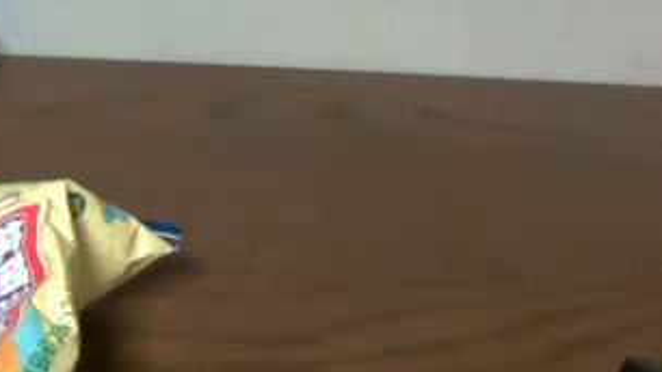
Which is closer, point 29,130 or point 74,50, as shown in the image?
point 29,130

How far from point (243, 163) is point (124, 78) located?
0.158 metres

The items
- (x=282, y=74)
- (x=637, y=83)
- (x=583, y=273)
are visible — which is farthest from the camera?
(x=637, y=83)

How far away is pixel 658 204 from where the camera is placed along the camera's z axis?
0.483 m

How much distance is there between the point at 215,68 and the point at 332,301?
30.1 cm

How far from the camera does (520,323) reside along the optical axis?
367 mm

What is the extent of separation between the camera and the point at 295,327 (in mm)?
341

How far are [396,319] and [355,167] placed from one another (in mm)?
146

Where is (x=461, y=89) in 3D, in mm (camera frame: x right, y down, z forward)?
(107, -81, 608)

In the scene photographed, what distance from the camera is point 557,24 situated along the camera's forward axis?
2.029 feet

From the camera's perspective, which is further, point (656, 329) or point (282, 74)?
point (282, 74)

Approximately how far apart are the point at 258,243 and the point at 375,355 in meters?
0.099

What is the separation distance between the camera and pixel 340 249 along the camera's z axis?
1.308ft

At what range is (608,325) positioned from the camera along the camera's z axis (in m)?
0.374

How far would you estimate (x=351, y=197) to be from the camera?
44.6cm

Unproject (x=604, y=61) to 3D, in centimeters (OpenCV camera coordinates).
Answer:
(23.4, -10.8, 64.2)

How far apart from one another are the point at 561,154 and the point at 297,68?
0.224 m

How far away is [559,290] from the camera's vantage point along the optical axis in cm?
39.4

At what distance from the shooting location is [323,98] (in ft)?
1.861

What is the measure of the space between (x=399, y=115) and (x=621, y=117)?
0.183m

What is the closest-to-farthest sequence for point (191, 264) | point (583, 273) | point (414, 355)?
point (414, 355) < point (191, 264) < point (583, 273)

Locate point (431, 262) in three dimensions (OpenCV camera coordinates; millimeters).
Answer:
(54, 42, 400)
